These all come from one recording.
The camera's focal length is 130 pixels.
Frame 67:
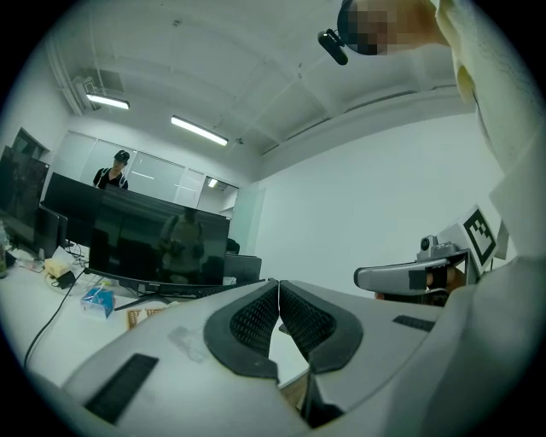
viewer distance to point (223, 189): 3.16 m
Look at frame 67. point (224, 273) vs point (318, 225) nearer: point (224, 273)
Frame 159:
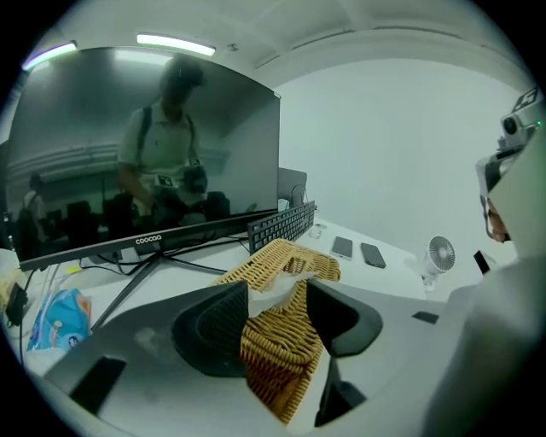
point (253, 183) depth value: 0.30 m
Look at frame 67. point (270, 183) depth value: 2.64 m
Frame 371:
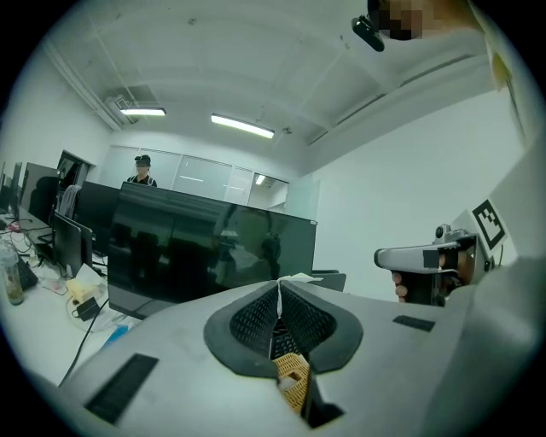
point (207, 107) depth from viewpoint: 2.11 m
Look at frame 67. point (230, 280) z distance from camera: 0.63 m
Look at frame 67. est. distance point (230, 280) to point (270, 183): 2.27 m
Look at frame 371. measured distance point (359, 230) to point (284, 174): 2.17 m
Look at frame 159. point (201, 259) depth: 0.30 m
